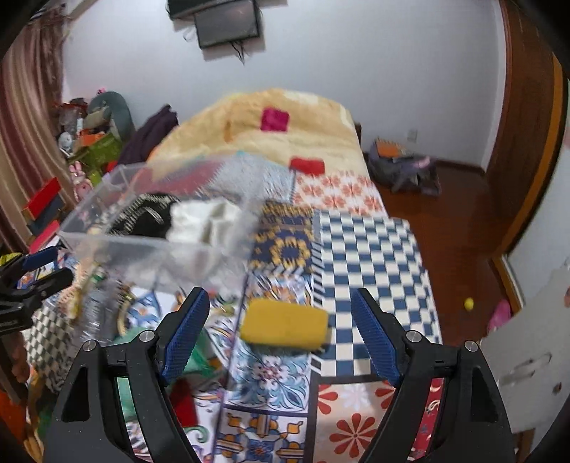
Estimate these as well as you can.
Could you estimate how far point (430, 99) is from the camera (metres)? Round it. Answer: It's 1.05 metres away.
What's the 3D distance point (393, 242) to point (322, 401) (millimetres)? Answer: roughly 194 millimetres
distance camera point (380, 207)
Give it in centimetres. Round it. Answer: Roughly 36 centimetres.
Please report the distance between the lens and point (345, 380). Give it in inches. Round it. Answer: It's about 6 inches away.
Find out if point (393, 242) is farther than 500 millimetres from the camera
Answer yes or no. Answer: no
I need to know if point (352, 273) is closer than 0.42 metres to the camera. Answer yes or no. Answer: yes
